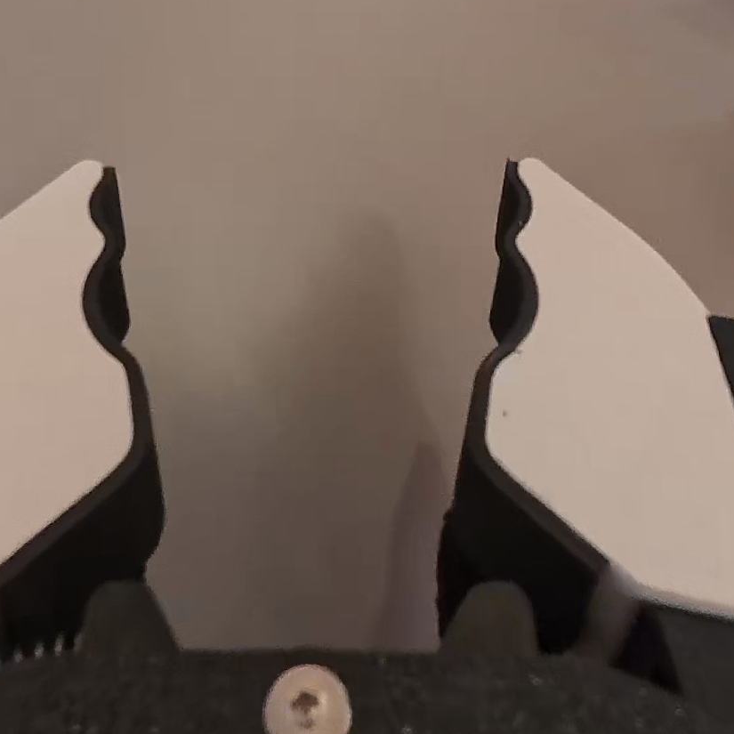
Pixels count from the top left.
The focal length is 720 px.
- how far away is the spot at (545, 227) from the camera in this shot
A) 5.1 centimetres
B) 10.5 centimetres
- B
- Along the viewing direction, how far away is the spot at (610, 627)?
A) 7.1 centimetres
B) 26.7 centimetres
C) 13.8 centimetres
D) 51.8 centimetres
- A
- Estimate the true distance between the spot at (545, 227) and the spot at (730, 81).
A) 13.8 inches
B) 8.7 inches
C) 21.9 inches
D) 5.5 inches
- B
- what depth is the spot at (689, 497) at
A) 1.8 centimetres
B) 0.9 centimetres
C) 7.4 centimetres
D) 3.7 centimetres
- C
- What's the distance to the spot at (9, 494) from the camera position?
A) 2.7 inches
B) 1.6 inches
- A
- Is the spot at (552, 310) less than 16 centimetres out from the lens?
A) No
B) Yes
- B
